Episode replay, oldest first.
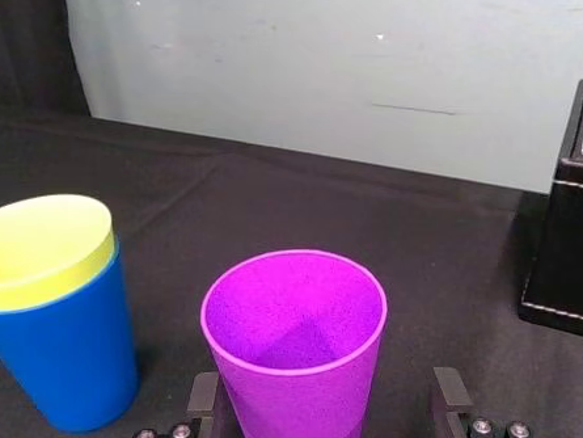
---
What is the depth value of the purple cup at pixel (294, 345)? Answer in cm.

22.3 cm

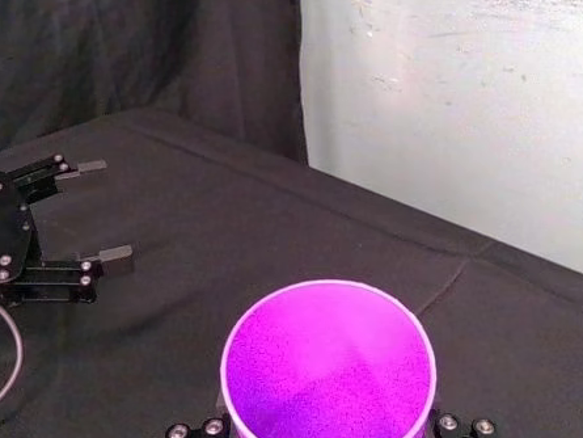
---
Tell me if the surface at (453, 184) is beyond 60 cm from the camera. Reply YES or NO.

YES

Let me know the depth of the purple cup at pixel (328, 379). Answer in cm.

18.1 cm

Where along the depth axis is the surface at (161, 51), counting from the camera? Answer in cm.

76.7 cm

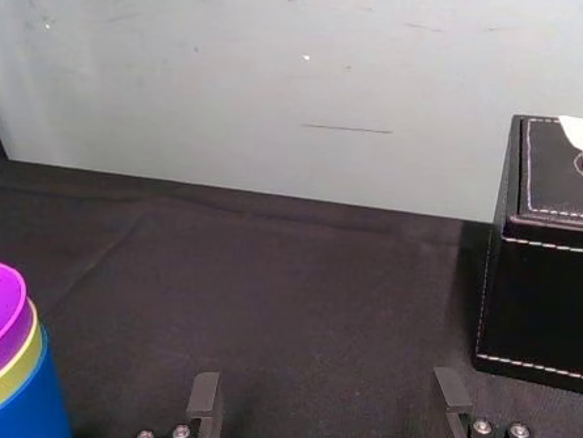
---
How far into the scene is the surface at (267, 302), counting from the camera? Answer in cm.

32.6 cm

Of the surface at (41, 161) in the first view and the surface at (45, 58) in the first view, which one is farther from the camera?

The surface at (45, 58) in the first view

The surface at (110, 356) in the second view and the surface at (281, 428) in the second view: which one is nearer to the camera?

The surface at (281, 428) in the second view

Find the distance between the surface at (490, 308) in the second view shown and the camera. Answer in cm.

36.0 cm

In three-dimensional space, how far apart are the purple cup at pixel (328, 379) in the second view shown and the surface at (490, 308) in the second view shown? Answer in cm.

22.0 cm

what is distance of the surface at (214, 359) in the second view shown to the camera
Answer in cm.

34.2 cm

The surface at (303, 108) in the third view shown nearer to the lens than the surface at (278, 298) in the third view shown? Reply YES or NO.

NO

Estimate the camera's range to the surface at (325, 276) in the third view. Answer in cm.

34.6 cm

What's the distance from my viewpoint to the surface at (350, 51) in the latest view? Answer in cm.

61.6 cm

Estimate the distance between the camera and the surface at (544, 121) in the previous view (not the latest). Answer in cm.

62.4 cm

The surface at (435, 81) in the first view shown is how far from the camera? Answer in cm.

64.4 cm

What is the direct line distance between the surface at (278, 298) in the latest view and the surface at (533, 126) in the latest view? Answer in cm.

18.5 cm

